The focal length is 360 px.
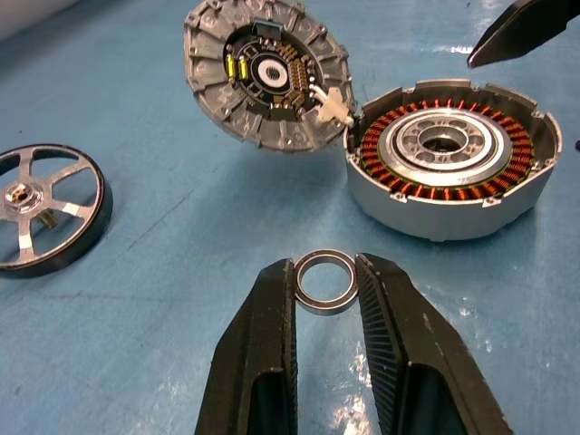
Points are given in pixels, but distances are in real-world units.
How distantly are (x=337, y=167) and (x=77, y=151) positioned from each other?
160 millimetres

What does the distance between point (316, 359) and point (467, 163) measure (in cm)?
10.8

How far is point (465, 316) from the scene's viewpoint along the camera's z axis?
148mm

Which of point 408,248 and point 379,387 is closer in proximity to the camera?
point 379,387

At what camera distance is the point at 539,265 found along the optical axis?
15.7 centimetres

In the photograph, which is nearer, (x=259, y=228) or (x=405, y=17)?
(x=259, y=228)

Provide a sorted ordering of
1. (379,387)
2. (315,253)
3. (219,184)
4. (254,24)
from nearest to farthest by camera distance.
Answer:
(379,387) < (315,253) < (254,24) < (219,184)

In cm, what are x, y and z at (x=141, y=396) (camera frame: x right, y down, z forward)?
(-6.3, 7.4, 14.8)

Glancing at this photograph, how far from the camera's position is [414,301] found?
0.076m

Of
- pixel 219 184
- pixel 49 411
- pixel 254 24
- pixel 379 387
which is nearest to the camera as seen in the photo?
pixel 379 387

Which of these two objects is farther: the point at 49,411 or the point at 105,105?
the point at 105,105

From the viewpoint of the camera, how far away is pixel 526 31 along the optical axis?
0.570 feet

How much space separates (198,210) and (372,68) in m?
0.175

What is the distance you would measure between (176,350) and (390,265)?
112 mm

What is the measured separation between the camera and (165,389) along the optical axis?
149 mm

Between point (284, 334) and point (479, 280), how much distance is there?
120 millimetres

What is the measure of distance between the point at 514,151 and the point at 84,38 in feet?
1.521

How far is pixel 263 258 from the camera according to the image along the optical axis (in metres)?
0.182

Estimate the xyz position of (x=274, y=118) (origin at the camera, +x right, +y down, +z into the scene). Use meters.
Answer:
(-0.008, -0.050, 0.172)

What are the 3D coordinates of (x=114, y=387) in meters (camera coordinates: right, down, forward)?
(-0.076, 0.072, 0.153)

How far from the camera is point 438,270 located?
163 millimetres

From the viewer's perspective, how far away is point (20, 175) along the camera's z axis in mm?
206

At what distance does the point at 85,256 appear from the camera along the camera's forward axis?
202 mm
